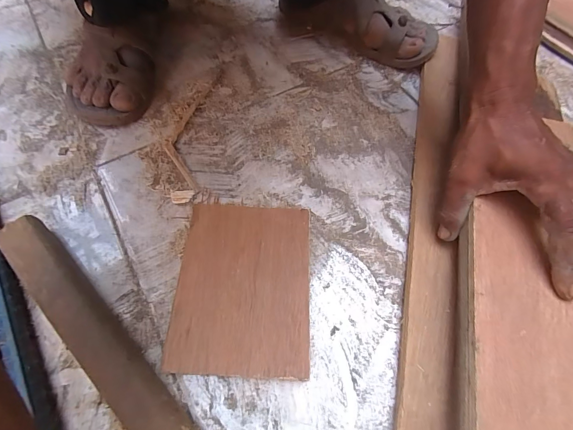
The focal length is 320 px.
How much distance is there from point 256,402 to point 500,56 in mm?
344

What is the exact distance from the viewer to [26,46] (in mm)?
467

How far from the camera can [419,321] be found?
273mm

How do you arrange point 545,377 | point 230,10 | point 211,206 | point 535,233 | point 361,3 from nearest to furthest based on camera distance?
point 545,377 < point 535,233 < point 211,206 < point 361,3 < point 230,10

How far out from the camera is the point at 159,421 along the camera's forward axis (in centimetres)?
22.9

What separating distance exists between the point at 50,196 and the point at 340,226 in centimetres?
31.5

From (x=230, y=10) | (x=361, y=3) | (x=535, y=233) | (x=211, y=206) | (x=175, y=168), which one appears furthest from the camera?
(x=230, y=10)

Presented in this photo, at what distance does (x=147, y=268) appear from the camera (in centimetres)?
31.1

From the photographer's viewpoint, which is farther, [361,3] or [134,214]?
[361,3]

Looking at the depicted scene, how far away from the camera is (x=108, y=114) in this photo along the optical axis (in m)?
0.389

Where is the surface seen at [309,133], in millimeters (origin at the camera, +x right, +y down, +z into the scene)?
(29, -101, 399)

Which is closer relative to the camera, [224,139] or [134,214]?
[134,214]

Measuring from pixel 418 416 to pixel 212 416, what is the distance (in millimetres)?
157

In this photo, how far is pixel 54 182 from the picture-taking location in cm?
35.6

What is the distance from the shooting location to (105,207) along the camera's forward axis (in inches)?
13.45

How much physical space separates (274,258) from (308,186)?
0.322ft

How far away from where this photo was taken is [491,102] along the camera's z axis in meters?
0.269

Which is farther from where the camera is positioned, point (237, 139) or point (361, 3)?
point (361, 3)

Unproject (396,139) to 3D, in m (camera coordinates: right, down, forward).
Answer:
(0.137, -0.093, 0.397)

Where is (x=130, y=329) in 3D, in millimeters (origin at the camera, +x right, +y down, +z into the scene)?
(-137, 101, 283)

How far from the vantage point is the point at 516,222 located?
27.3cm

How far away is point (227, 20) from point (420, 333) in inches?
20.39

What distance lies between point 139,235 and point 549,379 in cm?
35.5
